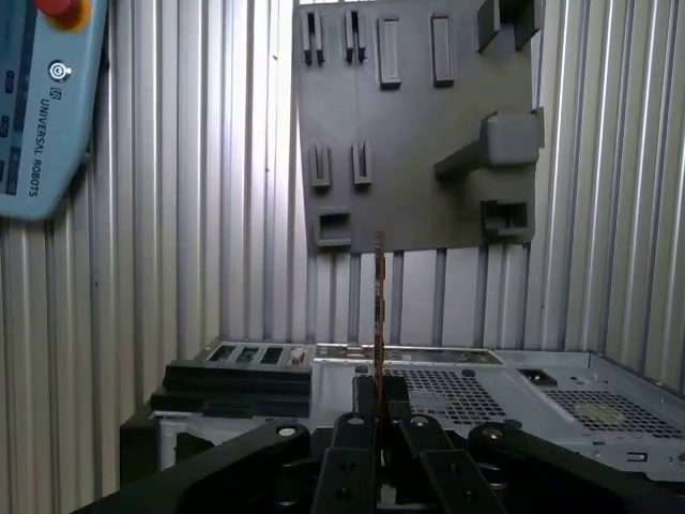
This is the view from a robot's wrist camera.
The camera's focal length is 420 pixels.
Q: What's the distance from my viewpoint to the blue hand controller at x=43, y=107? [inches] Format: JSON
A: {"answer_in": 13.3}
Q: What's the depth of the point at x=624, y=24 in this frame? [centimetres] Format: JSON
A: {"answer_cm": 37.4}
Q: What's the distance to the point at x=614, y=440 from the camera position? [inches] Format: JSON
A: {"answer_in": 9.0}
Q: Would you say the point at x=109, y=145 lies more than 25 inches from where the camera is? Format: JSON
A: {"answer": false}
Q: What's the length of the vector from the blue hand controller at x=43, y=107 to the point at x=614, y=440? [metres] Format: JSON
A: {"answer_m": 0.461}
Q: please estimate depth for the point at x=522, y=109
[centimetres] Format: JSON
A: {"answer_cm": 37.2}
